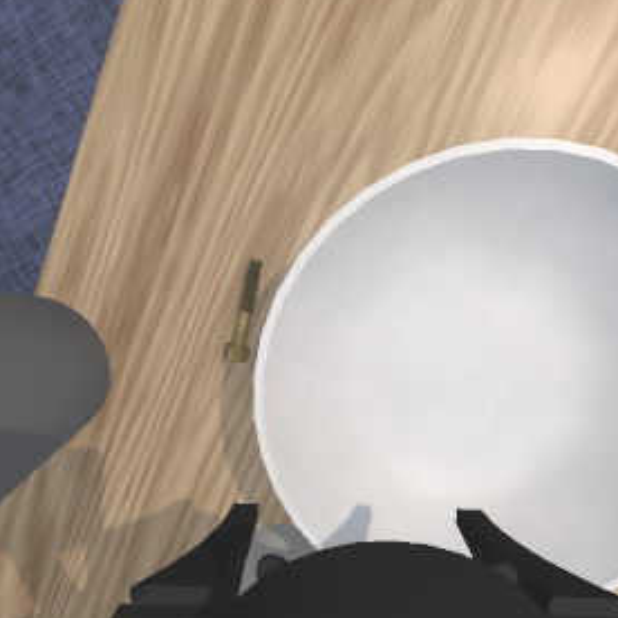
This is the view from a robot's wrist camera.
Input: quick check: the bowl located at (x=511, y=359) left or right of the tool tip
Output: right
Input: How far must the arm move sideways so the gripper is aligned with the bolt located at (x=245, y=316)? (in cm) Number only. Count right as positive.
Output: -4.1
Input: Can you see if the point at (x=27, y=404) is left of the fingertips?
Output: Yes.
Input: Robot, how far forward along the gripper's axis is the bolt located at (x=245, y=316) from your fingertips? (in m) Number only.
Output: 0.071
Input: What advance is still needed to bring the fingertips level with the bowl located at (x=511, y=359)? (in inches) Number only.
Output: 2.7
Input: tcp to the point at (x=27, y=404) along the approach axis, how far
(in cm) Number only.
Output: 1.6
